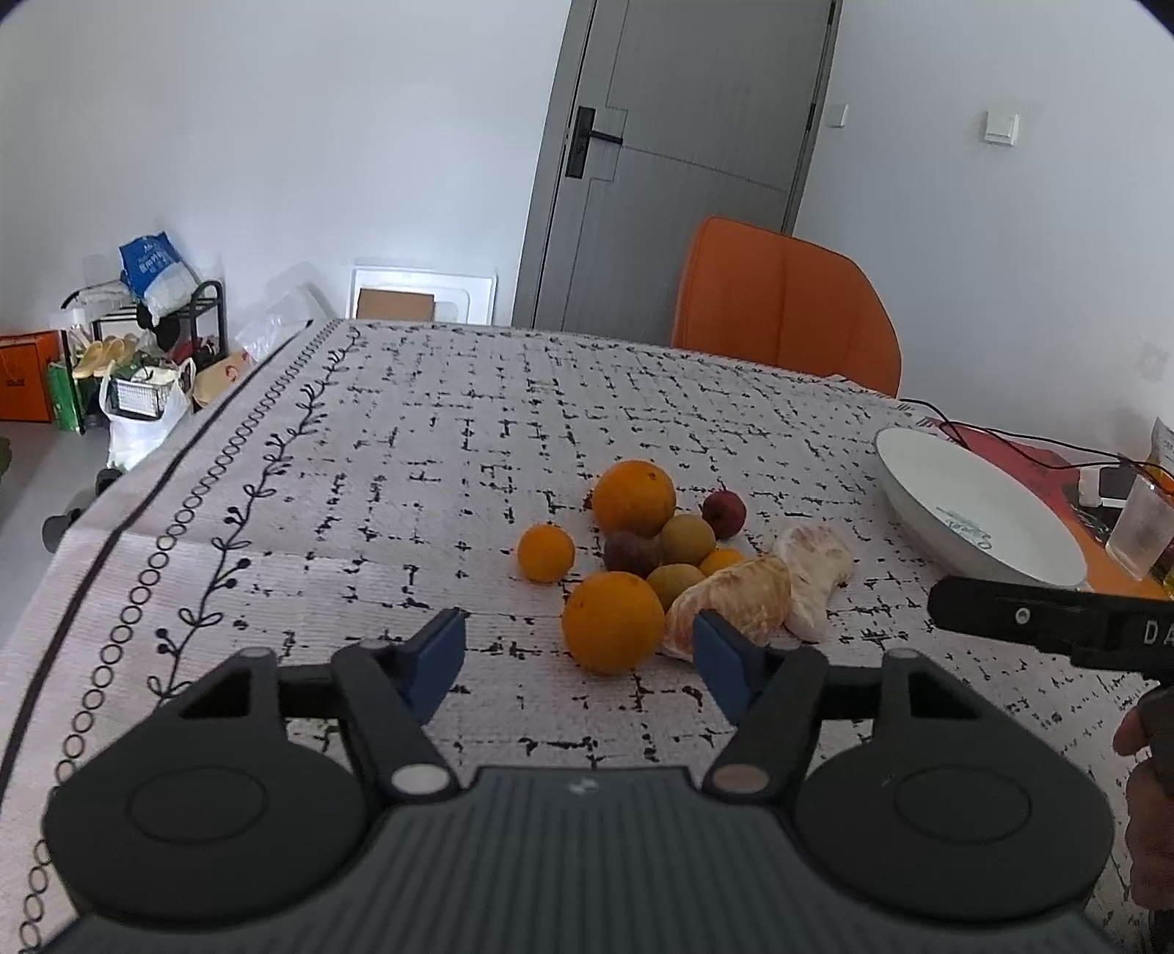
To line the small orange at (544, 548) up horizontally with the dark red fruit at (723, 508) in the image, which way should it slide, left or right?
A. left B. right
B
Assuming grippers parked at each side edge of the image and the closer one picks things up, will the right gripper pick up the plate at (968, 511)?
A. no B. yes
B
